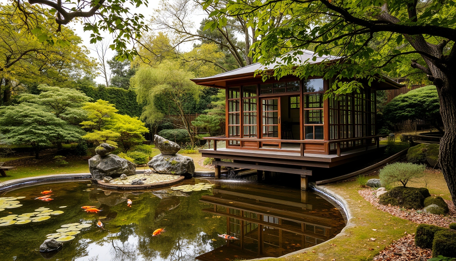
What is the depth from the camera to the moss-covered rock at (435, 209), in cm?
431.6
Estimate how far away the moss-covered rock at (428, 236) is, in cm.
309.6
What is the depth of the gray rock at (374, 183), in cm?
637.5
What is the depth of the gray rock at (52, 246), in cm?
385.5
